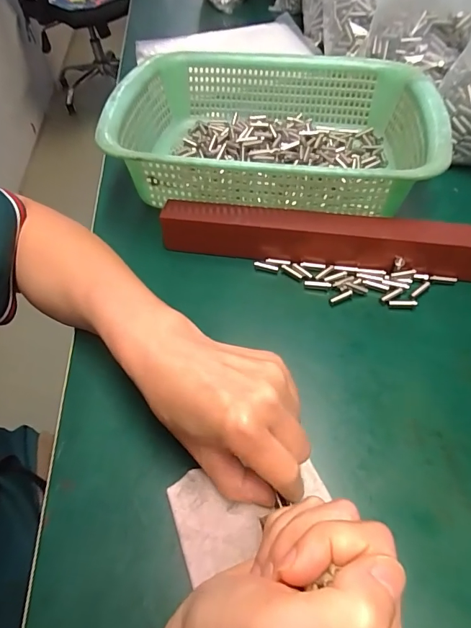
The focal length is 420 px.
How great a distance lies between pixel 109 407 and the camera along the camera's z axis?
0.283 meters

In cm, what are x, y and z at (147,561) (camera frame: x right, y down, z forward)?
(-4.7, 13.4, 22.6)

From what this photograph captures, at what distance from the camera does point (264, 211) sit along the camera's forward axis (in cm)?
35.1

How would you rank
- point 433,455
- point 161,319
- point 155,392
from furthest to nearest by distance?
point 433,455, point 161,319, point 155,392

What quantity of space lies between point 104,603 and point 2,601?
16.2 cm

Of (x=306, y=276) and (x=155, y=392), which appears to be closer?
(x=155, y=392)

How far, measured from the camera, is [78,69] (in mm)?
2090

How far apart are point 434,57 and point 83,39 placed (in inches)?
81.82

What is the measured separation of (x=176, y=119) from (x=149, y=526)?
0.434 metres

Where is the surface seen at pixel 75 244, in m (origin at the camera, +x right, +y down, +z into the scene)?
(-0.121, -0.052, 0.314)

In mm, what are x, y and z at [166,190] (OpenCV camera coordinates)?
(-61, -109, 369)

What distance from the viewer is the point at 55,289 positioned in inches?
11.49

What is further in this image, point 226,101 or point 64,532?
point 226,101

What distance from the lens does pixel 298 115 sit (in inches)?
18.98

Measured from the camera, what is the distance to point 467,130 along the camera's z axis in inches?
16.04

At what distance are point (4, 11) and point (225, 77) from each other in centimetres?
171.2

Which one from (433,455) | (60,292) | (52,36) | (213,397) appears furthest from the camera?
(52,36)

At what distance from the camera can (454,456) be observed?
506 mm

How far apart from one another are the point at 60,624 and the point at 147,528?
2.29 inches

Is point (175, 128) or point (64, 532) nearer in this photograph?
point (64, 532)

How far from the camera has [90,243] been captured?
1.050ft

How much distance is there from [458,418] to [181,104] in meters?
0.500

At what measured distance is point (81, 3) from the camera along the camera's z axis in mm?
1775
